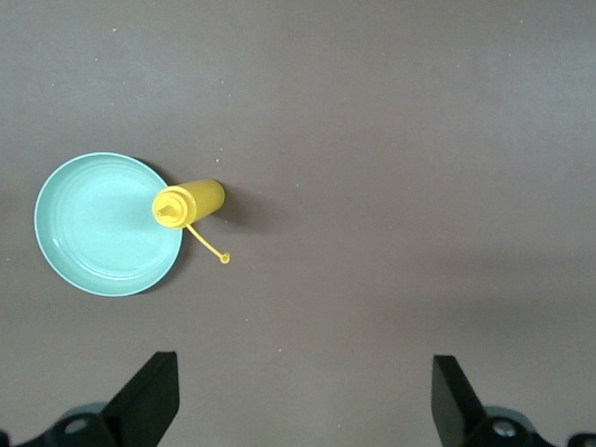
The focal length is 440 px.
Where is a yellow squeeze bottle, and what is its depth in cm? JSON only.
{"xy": [184, 204], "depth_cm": 45.2}
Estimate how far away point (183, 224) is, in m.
0.459
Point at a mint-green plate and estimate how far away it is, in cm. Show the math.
Pixel: (100, 235)
Opposite edges: (83, 156), (128, 293)
Size in the image = sqrt((128 - 83)^2 + (293 - 156)^2) = 144 px
True size: about 19.6 cm
Depth = focal length * true size / size in the image = 440 * 19.6 / 144 = 59.9 cm
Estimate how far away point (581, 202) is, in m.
0.619
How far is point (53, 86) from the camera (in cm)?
57.9
